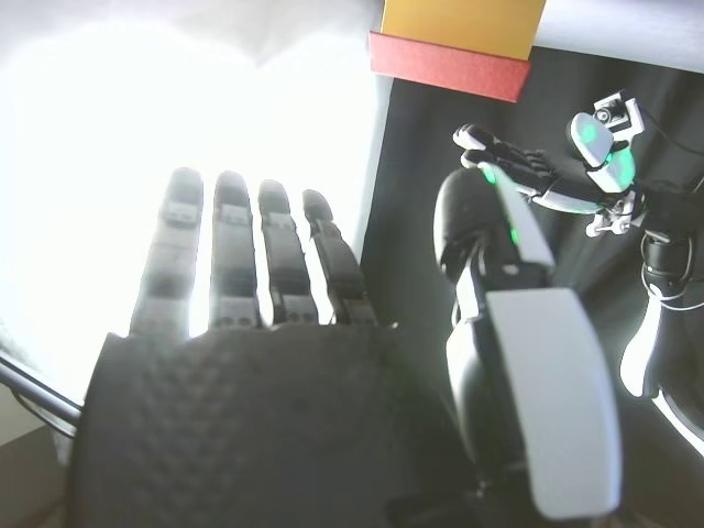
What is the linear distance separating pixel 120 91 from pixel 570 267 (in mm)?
1073

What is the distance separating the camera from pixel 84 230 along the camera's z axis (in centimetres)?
45.2

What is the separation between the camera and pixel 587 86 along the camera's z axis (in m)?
0.922

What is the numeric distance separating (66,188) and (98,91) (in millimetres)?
116

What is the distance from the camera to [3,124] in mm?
345

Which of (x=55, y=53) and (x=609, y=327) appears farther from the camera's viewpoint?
(x=609, y=327)

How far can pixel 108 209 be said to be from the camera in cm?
46.4

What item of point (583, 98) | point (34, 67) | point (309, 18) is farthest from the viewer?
point (583, 98)

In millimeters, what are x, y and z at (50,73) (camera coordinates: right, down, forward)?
(-315, -218, 353)

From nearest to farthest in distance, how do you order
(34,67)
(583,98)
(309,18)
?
(34,67), (309,18), (583,98)

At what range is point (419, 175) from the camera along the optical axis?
3.563 ft

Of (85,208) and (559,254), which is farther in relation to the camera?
(559,254)

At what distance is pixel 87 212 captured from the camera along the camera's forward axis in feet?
1.460

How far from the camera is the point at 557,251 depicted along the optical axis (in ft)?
3.394

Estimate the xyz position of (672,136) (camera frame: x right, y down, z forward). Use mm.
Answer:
(700, -348, 803)

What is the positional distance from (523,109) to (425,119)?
0.876 feet

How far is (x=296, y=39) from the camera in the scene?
22.24 inches

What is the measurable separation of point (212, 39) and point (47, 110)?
8.40 inches

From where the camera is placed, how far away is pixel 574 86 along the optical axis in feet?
3.073

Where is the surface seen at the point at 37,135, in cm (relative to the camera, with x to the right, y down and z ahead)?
(-34.2, -16.2, 37.0)

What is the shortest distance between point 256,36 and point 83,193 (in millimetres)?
315

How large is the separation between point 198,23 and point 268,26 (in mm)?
115
